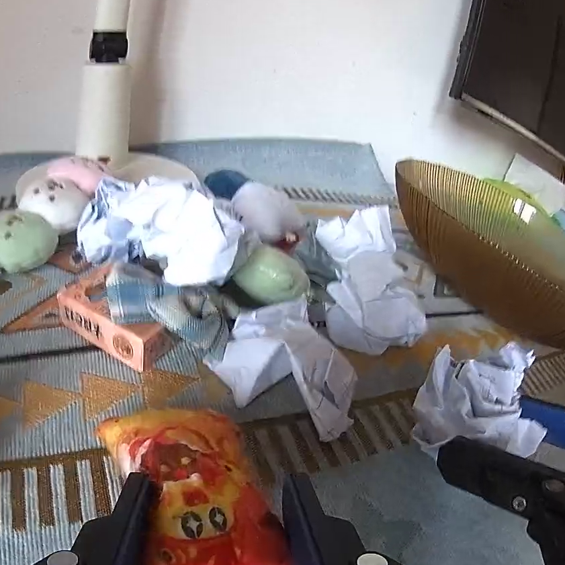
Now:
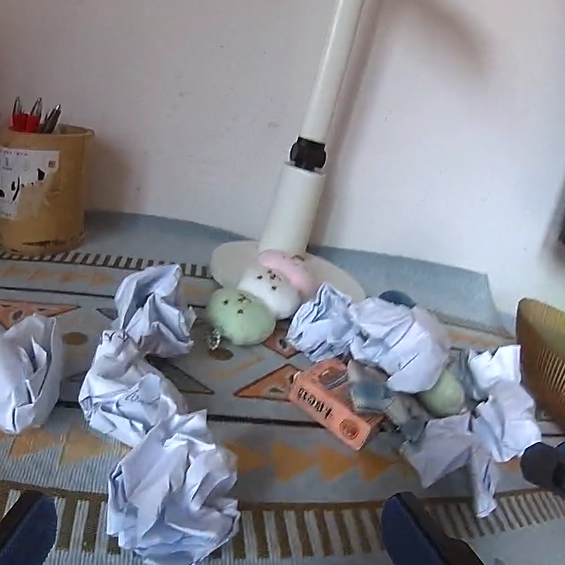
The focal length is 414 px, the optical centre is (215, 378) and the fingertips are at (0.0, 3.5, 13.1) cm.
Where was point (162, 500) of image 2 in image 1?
out of view
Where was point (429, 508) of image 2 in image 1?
[246, 439]
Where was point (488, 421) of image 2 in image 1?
[342, 305]
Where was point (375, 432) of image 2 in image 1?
[166, 343]
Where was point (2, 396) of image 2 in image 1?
out of view
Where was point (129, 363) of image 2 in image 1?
out of view
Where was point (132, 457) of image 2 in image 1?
out of view
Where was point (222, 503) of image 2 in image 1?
out of view
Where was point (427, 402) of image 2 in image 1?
[248, 292]
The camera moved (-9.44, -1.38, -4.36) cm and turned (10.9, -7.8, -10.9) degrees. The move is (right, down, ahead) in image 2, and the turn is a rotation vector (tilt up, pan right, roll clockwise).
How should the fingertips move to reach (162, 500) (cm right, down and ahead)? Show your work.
Same point in image 1: out of view, so can't triangulate
Depth ≈ 13.1 cm
Right of the camera = (x - centre x) × depth / focal length = (162 - 215) × 13.1 / 414 = -1.7 cm
Down from the camera = (y - centre y) × depth / focal length = (500 - 378) × 13.1 / 414 = 3.9 cm
Offset = (right, down, depth) - fingertips = (-1.7, 3.9, 13.1) - (0.0, 3.5, 13.1) = (-1.7, 0.4, 0.0) cm
If I closed now, would that point be between the fingertips? yes
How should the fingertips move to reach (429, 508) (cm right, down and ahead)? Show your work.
Same point in image 1: (246, 439)
Lens distortion: too large to triangulate
Depth ≈ 20.3 cm
Right of the camera ≈ 12.1 cm
Down from the camera ≈ 7.4 cm
Offset = (right, down, depth) - fingertips = (12.1, 7.4, 20.3) - (0.0, 3.5, 13.1) = (12.1, 3.9, 7.2) cm
If I closed now, would that point be between the fingertips? no
